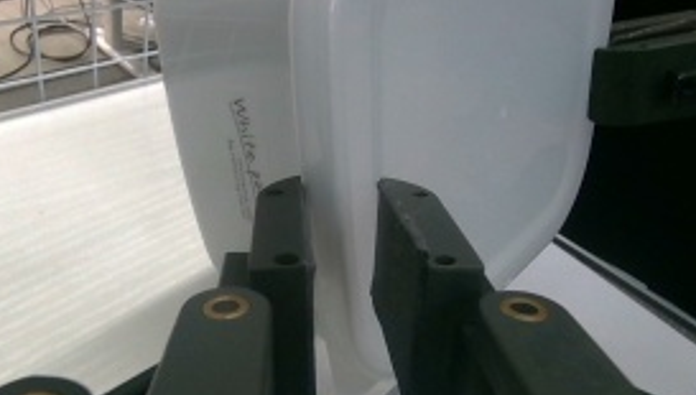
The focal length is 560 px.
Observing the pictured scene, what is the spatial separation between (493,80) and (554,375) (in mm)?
122

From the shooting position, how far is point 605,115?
0.187m

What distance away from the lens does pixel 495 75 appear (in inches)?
6.65

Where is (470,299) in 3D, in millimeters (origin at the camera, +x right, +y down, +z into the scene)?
(17, 15, 80)

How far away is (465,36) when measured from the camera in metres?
0.152

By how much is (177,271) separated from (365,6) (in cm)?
35.7

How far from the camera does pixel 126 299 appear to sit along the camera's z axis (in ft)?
1.291

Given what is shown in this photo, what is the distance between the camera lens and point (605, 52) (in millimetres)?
180

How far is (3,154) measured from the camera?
1.571 feet

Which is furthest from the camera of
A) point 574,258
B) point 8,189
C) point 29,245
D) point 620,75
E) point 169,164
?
point 574,258

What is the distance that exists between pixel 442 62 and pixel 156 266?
34.1 centimetres

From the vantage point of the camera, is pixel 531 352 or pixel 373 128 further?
pixel 373 128

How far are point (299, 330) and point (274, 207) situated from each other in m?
0.027

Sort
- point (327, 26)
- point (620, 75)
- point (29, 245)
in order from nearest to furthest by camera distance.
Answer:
point (327, 26) < point (620, 75) < point (29, 245)

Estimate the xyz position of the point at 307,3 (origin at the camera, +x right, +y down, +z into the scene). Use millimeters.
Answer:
(-8, -37, 108)

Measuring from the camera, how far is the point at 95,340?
1.178 feet

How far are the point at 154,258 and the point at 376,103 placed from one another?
1.171 feet

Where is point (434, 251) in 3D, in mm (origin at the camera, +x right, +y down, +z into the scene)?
(13, 8, 84)

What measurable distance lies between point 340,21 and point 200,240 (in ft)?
1.239

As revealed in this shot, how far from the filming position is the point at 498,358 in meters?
0.066

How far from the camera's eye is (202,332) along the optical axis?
66mm

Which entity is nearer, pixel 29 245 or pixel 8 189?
pixel 29 245

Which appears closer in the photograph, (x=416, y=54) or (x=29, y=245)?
(x=416, y=54)
